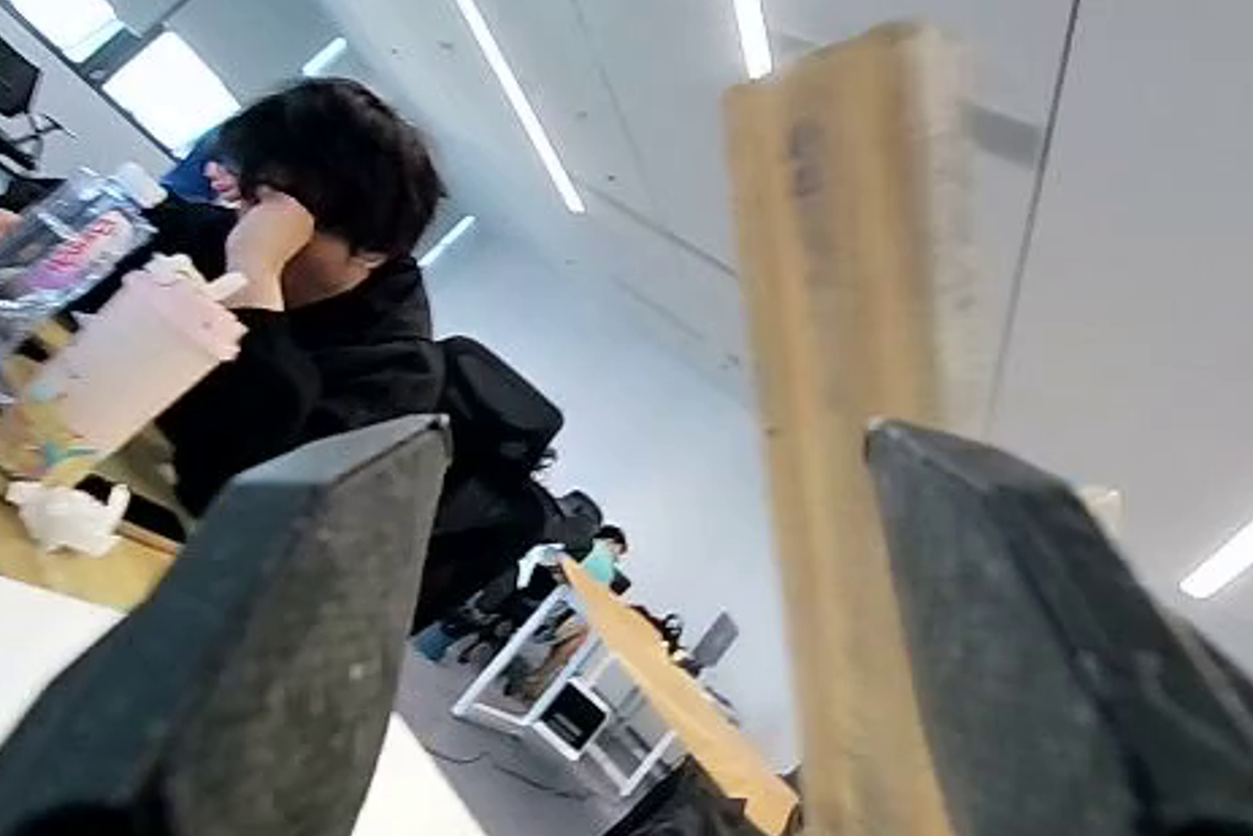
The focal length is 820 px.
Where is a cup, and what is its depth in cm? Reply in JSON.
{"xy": [161, 334], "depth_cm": 59.1}
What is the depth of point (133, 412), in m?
0.593
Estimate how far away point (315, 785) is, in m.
0.067
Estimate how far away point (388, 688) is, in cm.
8.2
